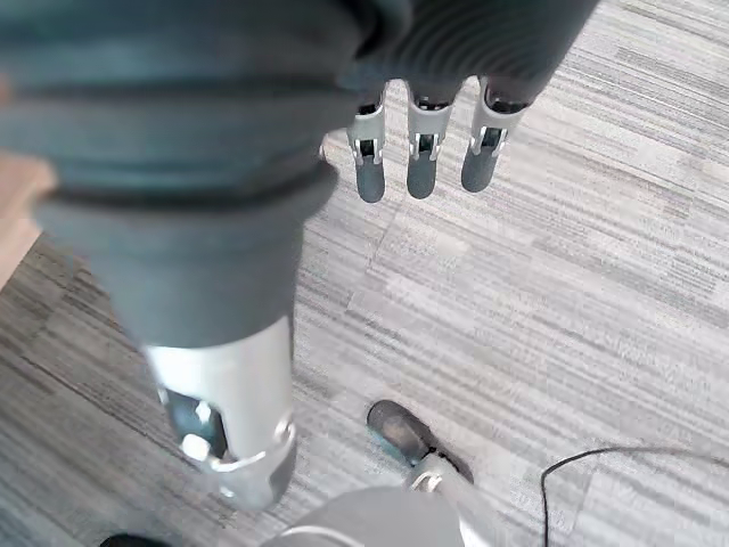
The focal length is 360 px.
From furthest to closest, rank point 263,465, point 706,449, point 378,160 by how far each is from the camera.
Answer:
point 706,449
point 378,160
point 263,465

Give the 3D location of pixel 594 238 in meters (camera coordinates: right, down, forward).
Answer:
(0.437, -0.092, 0.639)

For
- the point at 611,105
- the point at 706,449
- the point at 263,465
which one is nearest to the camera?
the point at 263,465

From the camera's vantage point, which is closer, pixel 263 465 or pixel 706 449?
pixel 263 465

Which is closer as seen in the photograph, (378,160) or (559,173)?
(378,160)

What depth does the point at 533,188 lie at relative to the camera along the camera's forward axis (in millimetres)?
672

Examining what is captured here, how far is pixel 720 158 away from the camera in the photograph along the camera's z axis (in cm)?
65.6

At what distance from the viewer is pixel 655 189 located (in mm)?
653

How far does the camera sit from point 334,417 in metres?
0.603

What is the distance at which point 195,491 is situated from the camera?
607 mm

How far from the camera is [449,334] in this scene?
0.619 metres

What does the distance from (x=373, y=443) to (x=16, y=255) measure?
764mm

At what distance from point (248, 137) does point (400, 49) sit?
0.115 ft

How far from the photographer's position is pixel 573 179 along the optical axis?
2.198ft

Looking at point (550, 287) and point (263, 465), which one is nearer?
point (263, 465)

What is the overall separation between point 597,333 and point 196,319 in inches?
27.60

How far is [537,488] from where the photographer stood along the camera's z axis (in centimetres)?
55.6

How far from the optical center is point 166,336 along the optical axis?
0.062 m

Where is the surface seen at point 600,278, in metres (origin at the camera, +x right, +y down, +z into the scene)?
(0.436, -0.021, 0.621)

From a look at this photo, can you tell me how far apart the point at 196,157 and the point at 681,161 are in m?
0.914

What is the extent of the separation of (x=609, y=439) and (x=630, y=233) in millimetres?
354

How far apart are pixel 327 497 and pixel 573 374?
446 mm

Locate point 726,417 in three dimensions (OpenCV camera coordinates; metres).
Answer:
(0.597, 0.200, 0.557)
